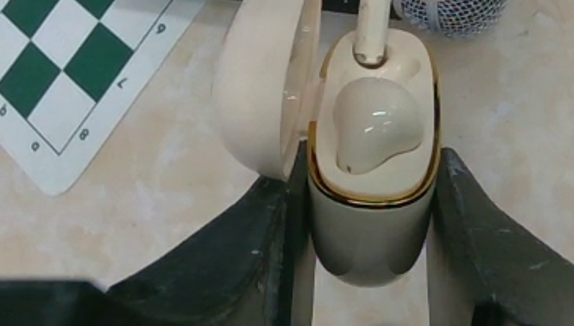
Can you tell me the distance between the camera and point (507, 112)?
302mm

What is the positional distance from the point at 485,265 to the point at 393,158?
30 mm

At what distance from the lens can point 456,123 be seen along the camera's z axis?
1.024 ft

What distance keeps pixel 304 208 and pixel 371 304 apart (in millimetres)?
210

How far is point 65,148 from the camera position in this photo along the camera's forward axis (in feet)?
1.350

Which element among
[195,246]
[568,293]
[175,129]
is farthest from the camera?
[175,129]

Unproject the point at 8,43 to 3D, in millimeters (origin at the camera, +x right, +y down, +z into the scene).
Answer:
(-175, -77, 447)

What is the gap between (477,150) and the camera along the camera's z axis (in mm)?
306

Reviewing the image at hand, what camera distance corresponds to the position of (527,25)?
0.995ft

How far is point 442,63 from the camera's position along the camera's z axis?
31.9cm

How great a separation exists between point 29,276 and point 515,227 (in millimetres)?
360

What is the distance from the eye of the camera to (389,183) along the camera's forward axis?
0.108 meters

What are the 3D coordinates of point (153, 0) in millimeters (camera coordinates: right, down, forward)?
(-77, -95, 402)

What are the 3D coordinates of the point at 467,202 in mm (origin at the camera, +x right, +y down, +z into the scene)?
(29, 6, 107)

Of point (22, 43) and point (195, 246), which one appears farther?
point (22, 43)

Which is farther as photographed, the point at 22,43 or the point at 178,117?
the point at 22,43

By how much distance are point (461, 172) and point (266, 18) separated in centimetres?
4.6

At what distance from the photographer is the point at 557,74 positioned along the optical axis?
29.4 cm

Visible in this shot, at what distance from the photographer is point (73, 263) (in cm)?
39.6

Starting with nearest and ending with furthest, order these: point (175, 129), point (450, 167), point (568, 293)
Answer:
point (568, 293), point (450, 167), point (175, 129)

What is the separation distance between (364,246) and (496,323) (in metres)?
0.049

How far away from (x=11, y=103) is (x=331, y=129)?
1.209 feet

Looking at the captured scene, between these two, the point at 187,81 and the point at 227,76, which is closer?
the point at 227,76
